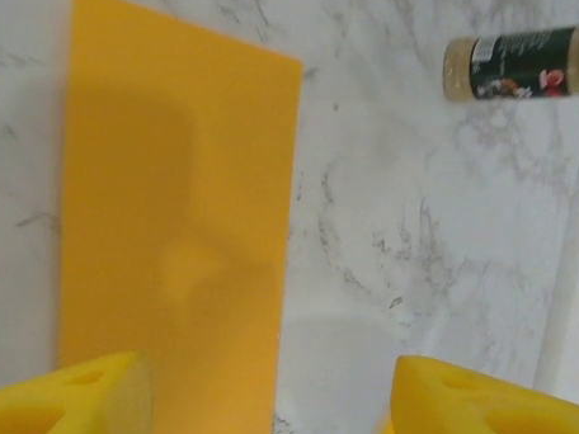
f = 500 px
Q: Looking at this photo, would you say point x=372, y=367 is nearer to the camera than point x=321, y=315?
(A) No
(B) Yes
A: (A)
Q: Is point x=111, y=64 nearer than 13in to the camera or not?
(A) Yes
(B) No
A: (A)
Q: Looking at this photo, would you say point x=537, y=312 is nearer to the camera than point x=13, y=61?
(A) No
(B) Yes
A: (A)
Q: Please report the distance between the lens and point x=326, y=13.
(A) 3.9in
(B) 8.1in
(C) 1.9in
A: (B)
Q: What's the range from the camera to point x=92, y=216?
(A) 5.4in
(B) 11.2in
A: (A)
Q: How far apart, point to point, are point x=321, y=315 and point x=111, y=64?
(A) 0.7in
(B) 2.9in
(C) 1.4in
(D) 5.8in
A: (D)
